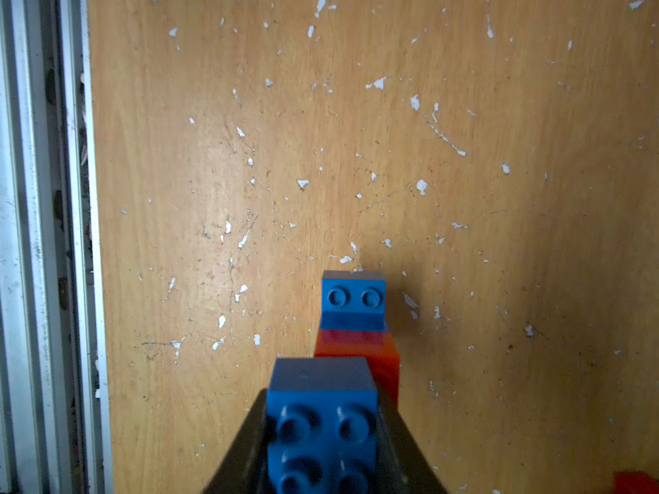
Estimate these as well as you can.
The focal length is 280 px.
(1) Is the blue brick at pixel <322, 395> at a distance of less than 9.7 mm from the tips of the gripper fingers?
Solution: No
